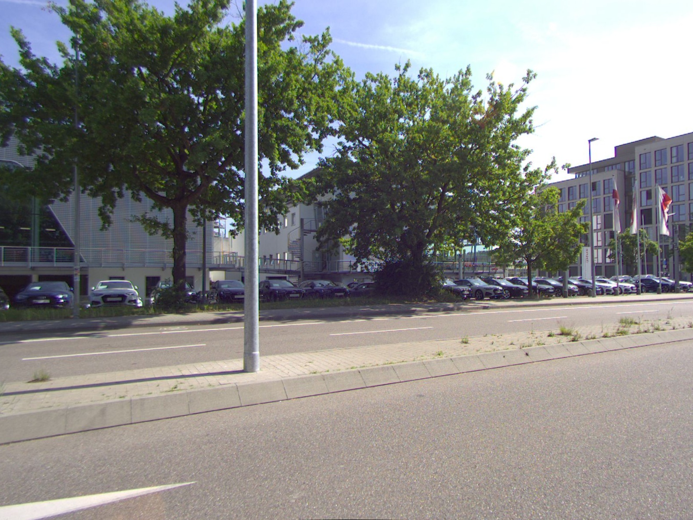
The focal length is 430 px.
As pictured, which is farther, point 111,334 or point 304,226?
point 304,226

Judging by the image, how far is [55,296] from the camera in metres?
17.2

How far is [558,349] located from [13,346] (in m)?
10.2

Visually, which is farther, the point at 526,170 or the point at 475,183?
the point at 475,183

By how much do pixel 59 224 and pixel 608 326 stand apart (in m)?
34.2

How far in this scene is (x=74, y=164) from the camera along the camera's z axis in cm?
1422

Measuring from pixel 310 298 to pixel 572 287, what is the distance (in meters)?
22.9

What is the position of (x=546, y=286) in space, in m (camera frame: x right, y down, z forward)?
(14.53, 1.82, 30.62)

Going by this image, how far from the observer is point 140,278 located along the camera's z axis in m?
33.2

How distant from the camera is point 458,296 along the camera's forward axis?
22.9 meters

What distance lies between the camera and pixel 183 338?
9304mm

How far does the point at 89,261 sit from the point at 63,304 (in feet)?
50.4

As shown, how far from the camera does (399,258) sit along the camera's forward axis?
2433 cm

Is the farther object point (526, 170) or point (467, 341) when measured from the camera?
point (526, 170)

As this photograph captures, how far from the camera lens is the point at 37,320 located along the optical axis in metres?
12.8

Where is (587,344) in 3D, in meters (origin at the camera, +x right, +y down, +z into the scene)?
(4.21, 1.41, 7.35)

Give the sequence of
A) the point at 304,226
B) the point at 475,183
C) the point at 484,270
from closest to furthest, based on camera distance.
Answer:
1. the point at 475,183
2. the point at 304,226
3. the point at 484,270

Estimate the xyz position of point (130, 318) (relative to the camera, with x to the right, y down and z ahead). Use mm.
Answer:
(-6707, 1738, 13365)

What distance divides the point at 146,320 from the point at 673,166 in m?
95.4

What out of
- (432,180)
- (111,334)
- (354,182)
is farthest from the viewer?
(354,182)

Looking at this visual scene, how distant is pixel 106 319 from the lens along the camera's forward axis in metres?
13.2

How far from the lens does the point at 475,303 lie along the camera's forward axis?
1998 centimetres

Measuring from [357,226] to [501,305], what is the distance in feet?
29.5
